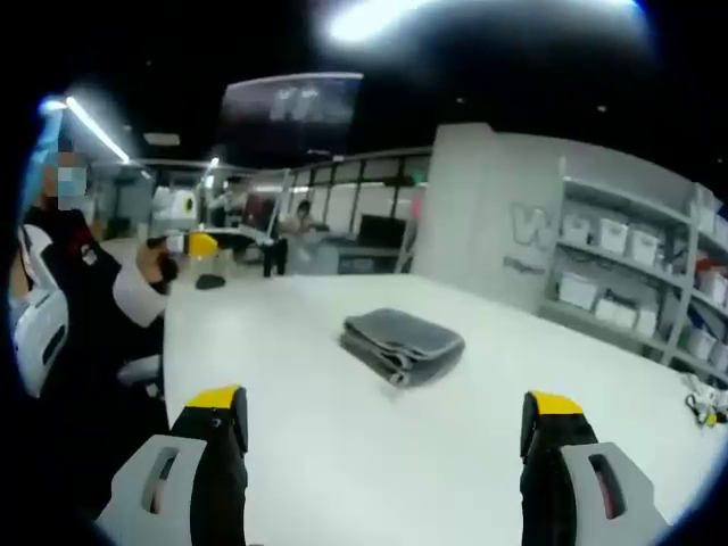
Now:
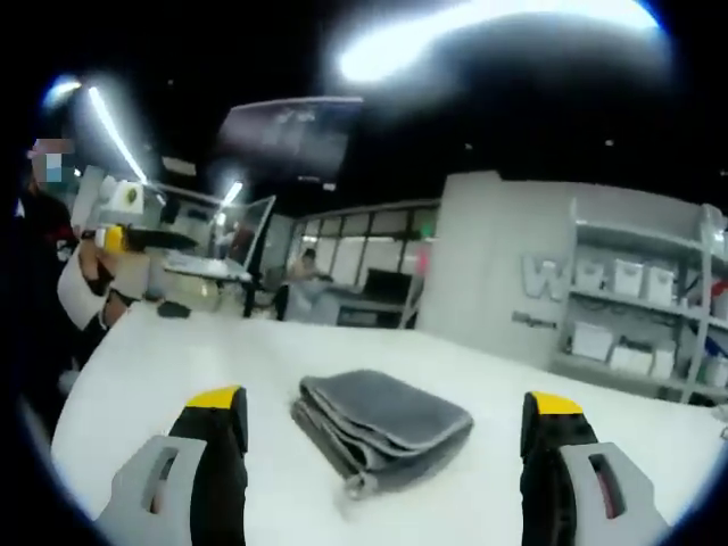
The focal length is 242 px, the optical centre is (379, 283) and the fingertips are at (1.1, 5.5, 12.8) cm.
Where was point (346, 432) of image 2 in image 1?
[385, 348]
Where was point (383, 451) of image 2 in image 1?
[411, 356]
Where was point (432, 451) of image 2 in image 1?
[440, 357]
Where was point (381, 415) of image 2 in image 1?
[405, 336]
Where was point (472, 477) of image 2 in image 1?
[467, 378]
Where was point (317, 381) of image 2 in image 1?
[356, 319]
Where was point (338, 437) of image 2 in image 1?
[379, 352]
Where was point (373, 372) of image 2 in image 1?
[393, 309]
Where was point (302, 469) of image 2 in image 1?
[359, 376]
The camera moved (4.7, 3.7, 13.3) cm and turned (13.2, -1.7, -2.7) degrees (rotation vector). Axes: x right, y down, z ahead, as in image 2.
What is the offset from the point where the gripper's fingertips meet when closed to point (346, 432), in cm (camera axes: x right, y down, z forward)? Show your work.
In image 1: (385, 348)
Lens distortion: too large to triangulate
Estimated depth: about 21.1 cm
Right of the camera: about -3.4 cm
Down from the camera: about 15.2 cm
From the fingertips = (right, down, depth) - fingertips = (-3.4, 15.2, 21.1) - (1.1, 5.5, 12.8) = (-4.5, 9.7, 8.3) cm
Would the fingertips close on that exact spot? no
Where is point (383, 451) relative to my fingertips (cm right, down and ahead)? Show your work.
In image 1: (411, 356)
Lens distortion: large, but it has little effect on this depth
Corrected for the turn = (411, 356) rotated by (-13.2, 1.7, 2.7) degrees = (417, 425)
Disparity in x = 417 - 383 = 34 px
Pixels from centre = 417 - 379 = 38 px
Depth = (focal length * move right - pixels from centre * move ahead) / disparity = (242 * 4.7 - 38 * 13.3) / 34 = (1137.4 - 505.4) / 34 = 632 / 34 = 18.6 cm
Right of the camera: about 0.4 cm
Down from the camera: about 15.6 cm
From the fingertips = (right, down, depth) - fingertips = (0.4, 15.6, 18.6) - (1.1, 5.5, 12.8) = (-0.7, 10.1, 5.8) cm
Would the fingertips close on that exact spot? no
